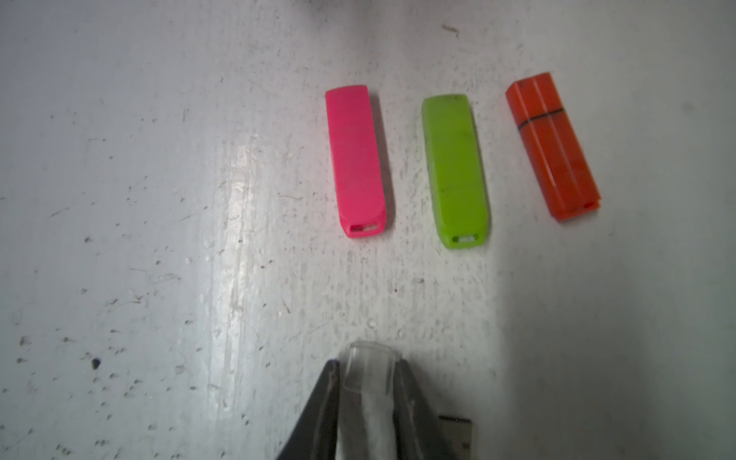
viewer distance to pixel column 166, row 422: 3.8 in
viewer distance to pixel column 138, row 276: 4.1 in
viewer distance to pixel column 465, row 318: 3.9 in
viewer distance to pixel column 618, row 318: 3.8 in
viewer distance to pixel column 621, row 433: 3.7 in
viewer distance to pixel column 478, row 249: 4.0 in
